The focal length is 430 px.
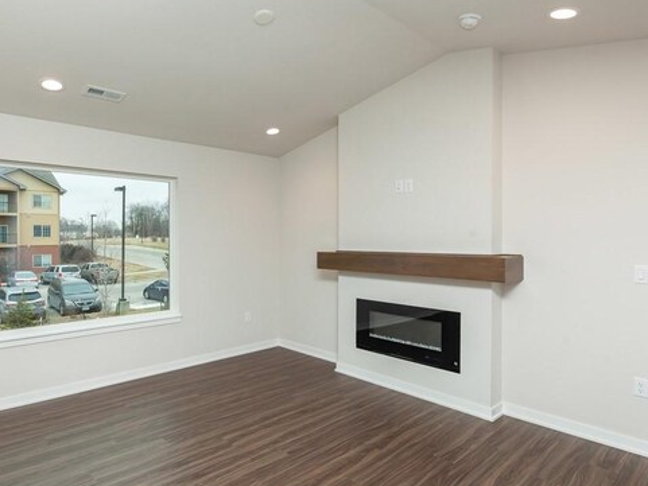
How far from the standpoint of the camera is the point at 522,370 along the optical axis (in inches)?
144

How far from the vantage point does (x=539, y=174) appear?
3557 mm

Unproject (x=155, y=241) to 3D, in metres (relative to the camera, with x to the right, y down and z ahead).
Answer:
(-1.87, -0.01, 4.60)

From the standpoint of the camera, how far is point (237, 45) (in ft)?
10.1

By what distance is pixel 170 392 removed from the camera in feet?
12.7

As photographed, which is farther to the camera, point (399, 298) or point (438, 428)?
point (399, 298)

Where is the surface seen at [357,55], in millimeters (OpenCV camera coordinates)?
(260, -1517, 3556)

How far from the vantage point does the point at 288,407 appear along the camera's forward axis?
3634 millimetres

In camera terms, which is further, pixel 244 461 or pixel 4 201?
pixel 4 201

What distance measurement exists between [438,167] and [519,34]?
43.9 inches

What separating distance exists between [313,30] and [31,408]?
379 cm

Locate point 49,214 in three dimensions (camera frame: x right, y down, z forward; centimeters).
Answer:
(-260, -27, 383)

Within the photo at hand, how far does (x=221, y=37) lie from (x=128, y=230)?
94.4 inches

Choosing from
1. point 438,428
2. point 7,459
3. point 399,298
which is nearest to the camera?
point 7,459

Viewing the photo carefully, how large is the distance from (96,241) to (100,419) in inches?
70.7

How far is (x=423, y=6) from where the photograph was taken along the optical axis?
2.90m

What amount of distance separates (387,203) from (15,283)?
352cm

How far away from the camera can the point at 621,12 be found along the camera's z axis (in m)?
2.80

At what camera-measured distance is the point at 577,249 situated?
3395mm

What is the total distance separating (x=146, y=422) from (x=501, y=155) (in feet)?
11.8

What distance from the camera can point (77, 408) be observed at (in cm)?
343

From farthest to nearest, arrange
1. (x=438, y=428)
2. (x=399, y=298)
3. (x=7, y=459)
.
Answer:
(x=399, y=298)
(x=438, y=428)
(x=7, y=459)

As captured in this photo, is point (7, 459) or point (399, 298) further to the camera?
point (399, 298)
